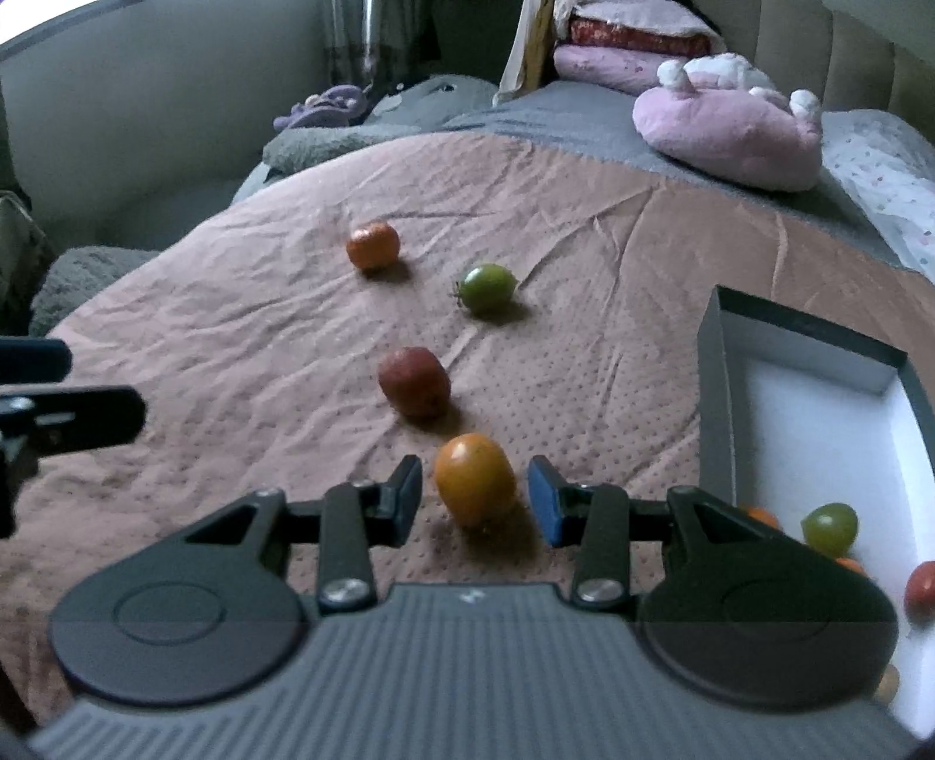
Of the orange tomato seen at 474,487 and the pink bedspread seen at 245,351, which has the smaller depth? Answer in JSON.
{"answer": "orange tomato"}
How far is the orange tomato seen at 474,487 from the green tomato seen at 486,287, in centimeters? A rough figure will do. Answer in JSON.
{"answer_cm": 14}
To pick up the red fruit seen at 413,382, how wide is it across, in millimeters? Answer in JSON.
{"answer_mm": 32}
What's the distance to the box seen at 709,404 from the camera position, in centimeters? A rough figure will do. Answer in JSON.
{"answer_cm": 20}
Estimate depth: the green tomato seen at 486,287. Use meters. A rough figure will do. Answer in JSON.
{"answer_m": 0.27}
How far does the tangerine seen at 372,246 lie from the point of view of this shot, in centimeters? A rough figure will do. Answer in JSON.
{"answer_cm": 30}
